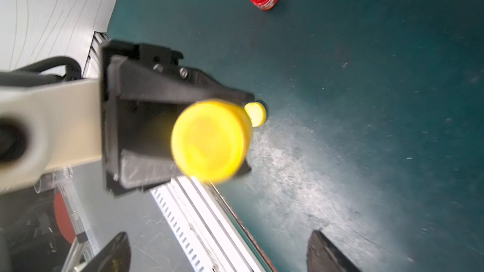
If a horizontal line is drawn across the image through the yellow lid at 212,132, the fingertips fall below it.
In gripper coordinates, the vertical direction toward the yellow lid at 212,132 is up.
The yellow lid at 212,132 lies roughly 5 centimeters from the fingertips.
